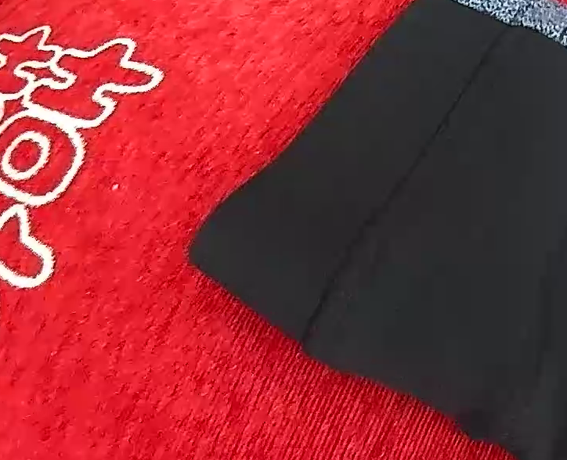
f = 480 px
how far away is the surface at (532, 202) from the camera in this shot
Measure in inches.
6.0 in
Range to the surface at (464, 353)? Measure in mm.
136 mm
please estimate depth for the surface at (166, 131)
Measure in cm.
21.5 cm
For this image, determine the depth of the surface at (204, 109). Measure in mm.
216 mm
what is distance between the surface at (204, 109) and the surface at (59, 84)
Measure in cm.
10.4 cm
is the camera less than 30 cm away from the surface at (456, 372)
yes
